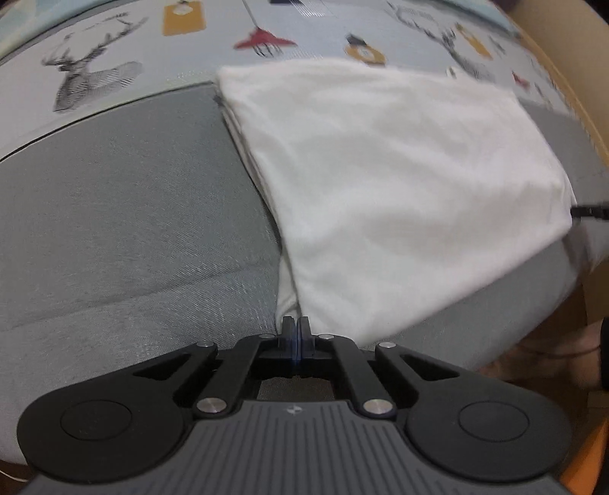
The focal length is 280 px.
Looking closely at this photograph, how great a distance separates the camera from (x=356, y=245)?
196mm

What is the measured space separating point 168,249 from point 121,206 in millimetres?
61

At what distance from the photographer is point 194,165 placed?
223mm

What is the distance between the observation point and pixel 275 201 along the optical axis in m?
0.197

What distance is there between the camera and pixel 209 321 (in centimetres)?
19.2

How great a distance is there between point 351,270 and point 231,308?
8.8 cm

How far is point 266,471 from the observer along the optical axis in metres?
0.041

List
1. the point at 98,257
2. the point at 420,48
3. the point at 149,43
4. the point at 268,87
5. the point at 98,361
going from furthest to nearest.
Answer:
the point at 420,48 > the point at 149,43 > the point at 268,87 > the point at 98,257 > the point at 98,361

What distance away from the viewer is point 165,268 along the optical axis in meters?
0.197

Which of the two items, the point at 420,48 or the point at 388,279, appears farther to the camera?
the point at 420,48

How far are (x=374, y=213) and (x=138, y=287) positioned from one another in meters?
0.186

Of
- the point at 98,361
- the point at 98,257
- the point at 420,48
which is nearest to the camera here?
the point at 98,361

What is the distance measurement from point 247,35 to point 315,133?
21.4 cm

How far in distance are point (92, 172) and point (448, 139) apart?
0.350 metres

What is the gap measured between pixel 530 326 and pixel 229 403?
1.137ft

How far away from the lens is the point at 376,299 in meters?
0.180

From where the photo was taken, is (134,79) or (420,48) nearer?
(134,79)

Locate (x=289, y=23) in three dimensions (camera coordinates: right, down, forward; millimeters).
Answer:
(-11, -332, 308)

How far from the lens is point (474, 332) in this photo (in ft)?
0.742

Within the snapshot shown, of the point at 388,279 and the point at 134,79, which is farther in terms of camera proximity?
the point at 134,79

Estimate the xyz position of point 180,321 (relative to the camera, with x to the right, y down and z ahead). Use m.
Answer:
(-0.084, 0.048, 0.188)

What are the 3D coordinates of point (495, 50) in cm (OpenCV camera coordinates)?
(52.1, -53.8, 45.7)

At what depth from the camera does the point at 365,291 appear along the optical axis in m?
0.180
